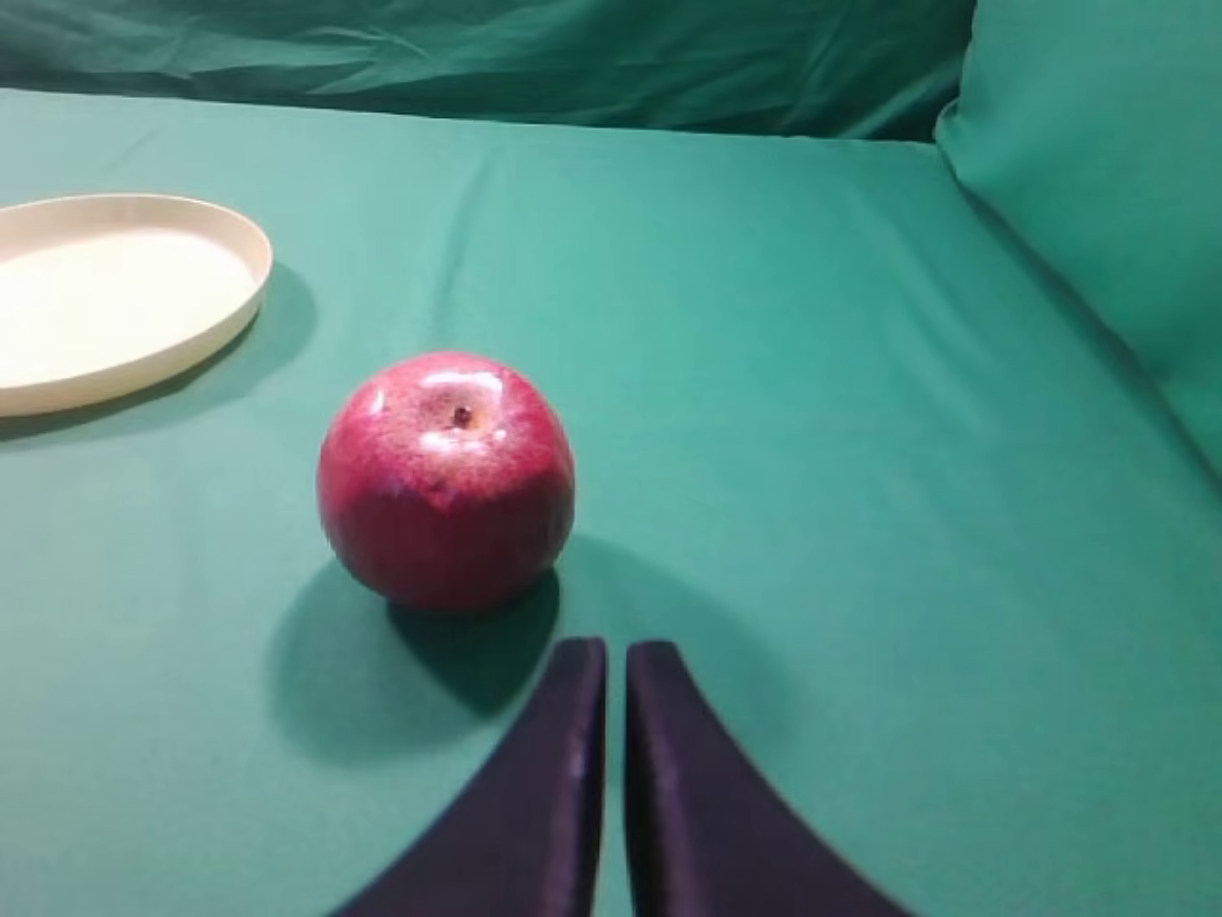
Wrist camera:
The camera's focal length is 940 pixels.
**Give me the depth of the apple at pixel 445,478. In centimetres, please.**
26.4 cm

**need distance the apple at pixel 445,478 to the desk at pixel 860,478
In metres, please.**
0.182 m

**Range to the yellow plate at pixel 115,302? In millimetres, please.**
451 mm

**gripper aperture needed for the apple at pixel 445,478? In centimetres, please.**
7.6 cm

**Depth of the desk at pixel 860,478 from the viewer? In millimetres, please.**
373 mm

